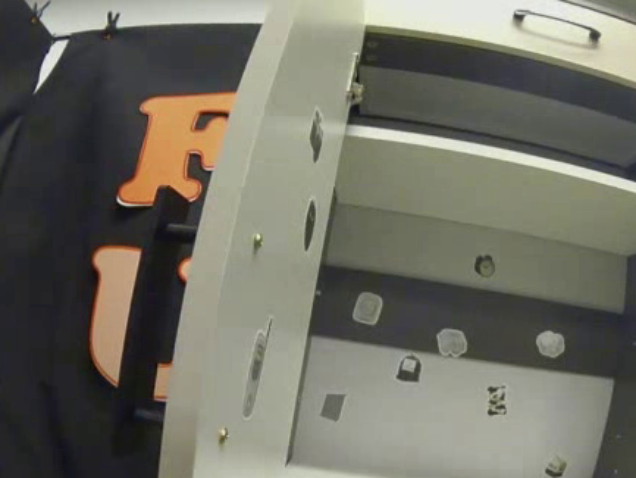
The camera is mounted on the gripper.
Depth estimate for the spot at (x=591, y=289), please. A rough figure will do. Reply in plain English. Relative to the camera, the spot at (x=591, y=289) sits at a depth of 68 cm.
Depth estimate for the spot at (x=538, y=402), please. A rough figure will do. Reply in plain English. Relative to the camera, the spot at (x=538, y=402) sits at a depth of 65 cm.
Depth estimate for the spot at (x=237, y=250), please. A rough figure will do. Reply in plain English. Relative to the camera, the spot at (x=237, y=250) sits at a depth of 19 cm.
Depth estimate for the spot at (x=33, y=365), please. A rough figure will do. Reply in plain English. Relative to the camera, the spot at (x=33, y=365) sits at a depth of 83 cm.
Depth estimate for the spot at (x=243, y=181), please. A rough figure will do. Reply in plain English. Relative to the camera, the spot at (x=243, y=181) sits at a depth of 19 cm.
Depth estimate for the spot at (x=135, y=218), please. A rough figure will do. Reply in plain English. Relative to the camera, the spot at (x=135, y=218) sits at a depth of 91 cm.
